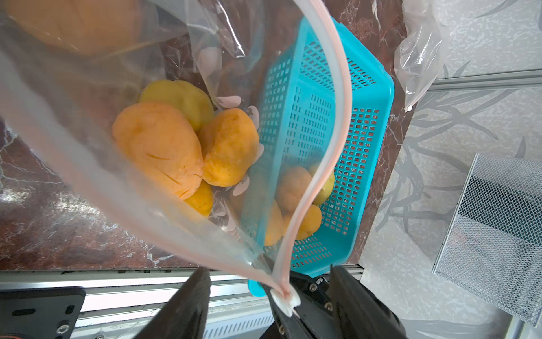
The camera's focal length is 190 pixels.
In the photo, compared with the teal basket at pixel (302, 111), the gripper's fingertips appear lower.
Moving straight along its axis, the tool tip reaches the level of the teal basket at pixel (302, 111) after 31.9 cm.
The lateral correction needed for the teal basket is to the right.
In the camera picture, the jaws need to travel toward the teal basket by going up.
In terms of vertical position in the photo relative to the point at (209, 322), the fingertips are further up.
